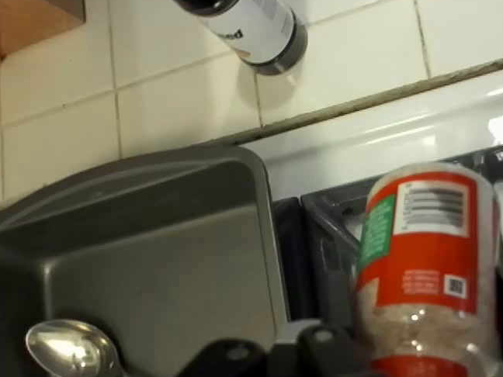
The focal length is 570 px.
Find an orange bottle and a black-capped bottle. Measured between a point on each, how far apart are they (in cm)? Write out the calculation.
Orange bottle: at (424, 255), depth ≈ 15.3 cm
Black-capped bottle: at (258, 22), depth ≈ 31.8 cm
Difference in the image plane ≈ 13.9 cm
Depth difference = 31.8 − 15.3 = 16.5 cm
Distance = √(difference in the image plane² + depth difference²) = √(13.9² + 16.5²) = 21.6 cm
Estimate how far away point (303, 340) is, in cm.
12.3
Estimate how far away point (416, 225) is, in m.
0.160
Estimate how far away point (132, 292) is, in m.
0.371
